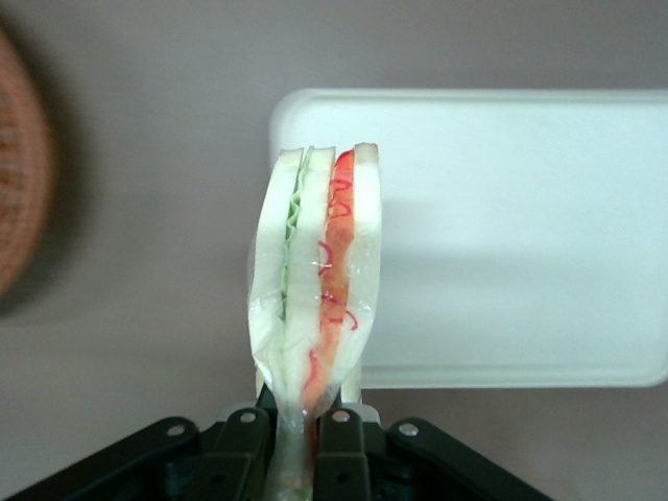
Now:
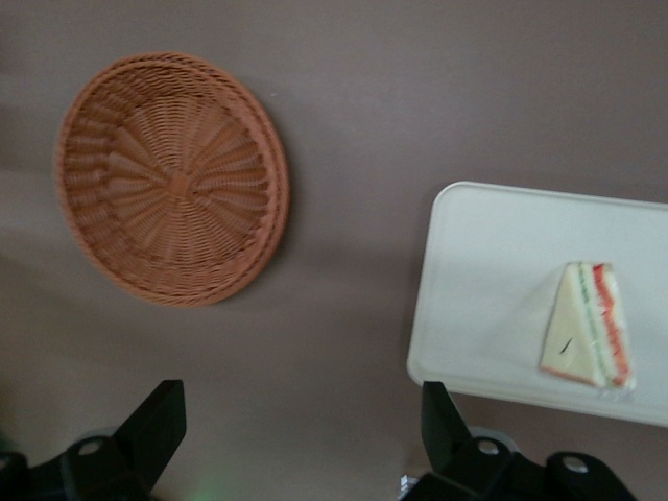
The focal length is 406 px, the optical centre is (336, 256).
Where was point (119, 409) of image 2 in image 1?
out of view
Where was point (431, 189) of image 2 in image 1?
[268, 111]
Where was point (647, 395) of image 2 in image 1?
[587, 349]
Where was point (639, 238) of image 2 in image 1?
[549, 145]
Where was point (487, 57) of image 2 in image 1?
out of view
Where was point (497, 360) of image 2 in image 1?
[398, 337]
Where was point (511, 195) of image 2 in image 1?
[378, 106]
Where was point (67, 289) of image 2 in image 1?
out of view
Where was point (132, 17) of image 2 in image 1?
out of view
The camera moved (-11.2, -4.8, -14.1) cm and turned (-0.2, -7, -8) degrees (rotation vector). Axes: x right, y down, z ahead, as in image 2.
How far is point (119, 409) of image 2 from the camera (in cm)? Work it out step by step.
In image 1: out of view, so can't triangulate
Depth ≈ 61.4 cm
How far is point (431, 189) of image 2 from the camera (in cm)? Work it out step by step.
In image 1: (268, 111)
Lens distortion: small
Corrected for the turn = (268, 111) rotated by (0.2, 7, 8) degrees = (339, 106)
Disparity in x = 339 − 431 = -92 px
Pixels from centre = 339 − 336 = 3 px
Depth = (focal length × move right − pixels from centre × move ahead) ÷ disparity = (406 × (-11.2) − 3 × (-14.1)) ÷ (-92) = (-4547.2 − (-42.3)) ÷ (-92) = -4504.9 ÷ (-92) = 49.0 cm
